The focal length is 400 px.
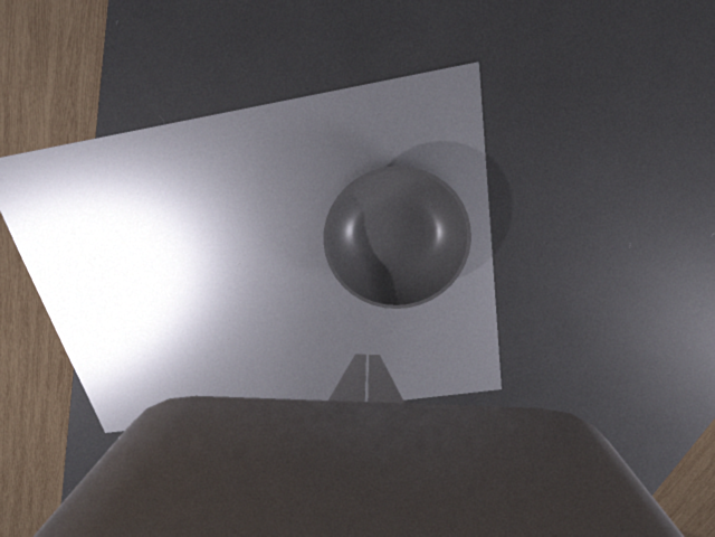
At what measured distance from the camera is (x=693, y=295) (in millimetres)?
323

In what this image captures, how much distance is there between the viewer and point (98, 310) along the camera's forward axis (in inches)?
14.08

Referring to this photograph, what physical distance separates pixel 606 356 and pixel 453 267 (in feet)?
0.555

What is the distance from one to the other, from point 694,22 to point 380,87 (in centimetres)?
21.0

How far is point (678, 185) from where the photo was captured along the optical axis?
0.969 feet

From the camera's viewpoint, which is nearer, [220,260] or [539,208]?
[539,208]

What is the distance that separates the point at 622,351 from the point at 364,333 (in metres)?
0.225

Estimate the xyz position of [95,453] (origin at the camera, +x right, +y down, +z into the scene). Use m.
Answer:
(-0.276, 0.195, 0.417)

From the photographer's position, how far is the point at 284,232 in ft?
1.061

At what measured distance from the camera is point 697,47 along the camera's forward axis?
0.871 feet

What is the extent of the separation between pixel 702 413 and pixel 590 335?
137mm

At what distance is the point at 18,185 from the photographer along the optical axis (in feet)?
1.059

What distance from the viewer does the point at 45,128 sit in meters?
0.989

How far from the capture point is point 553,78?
0.907 feet

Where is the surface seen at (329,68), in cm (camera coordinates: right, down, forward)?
(-2.0, -14.2, 28.2)

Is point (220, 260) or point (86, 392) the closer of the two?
point (220, 260)

